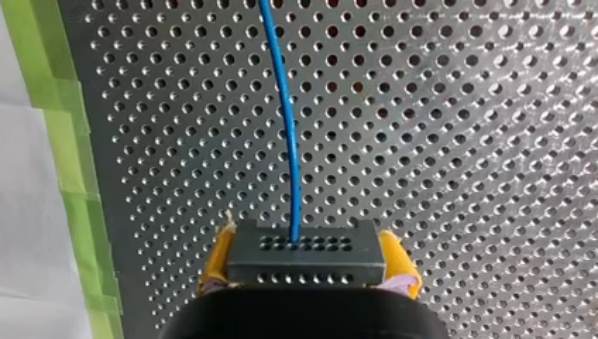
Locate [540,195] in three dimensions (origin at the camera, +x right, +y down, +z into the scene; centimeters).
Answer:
(19.5, 1.2, 34.6)

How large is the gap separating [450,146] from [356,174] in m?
0.08

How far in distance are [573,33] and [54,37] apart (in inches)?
15.35

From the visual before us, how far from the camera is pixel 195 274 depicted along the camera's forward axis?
43.6 centimetres

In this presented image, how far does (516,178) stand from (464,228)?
0.06 m

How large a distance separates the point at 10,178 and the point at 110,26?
0.20m

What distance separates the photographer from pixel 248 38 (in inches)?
12.71

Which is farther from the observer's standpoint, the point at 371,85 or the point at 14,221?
the point at 14,221

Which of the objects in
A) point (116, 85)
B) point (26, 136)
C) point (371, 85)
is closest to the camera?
point (371, 85)

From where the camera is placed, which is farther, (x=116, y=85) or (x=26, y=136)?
(x=26, y=136)

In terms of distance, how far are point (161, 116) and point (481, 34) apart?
258 mm

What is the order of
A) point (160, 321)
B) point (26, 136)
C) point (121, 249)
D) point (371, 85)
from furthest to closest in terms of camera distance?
point (160, 321) > point (121, 249) > point (26, 136) > point (371, 85)

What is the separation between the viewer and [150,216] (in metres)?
0.41

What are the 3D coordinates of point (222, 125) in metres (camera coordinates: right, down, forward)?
(-0.066, -0.047, 0.358)

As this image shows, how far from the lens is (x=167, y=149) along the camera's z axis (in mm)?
375

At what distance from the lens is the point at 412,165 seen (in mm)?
350

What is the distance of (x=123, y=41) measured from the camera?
1.109 feet

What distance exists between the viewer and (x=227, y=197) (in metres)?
0.39

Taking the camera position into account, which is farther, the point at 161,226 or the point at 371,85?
the point at 161,226

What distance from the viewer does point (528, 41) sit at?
29.7 centimetres

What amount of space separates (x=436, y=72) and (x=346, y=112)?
0.238 ft

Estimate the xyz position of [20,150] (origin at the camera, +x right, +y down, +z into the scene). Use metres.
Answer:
(-0.264, -0.029, 0.401)

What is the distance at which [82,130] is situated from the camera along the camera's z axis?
379mm
